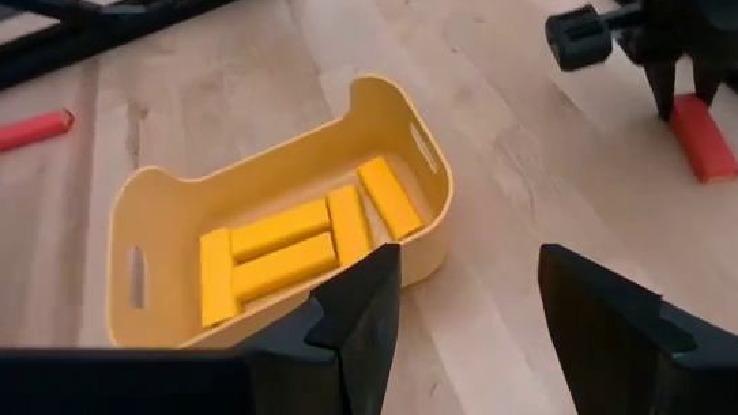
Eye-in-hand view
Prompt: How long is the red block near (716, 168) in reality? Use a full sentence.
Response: End to end, the red block near (716, 168) spans about 72 millimetres.

